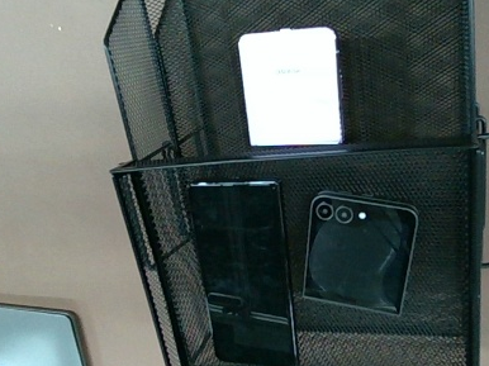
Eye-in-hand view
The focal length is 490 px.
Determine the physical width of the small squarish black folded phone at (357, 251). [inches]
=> 2.7
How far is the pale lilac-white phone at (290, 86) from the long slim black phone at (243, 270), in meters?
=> 0.139
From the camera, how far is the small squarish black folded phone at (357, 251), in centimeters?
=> 33.4
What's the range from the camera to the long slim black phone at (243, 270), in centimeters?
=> 36.6
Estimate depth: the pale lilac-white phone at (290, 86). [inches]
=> 14.1
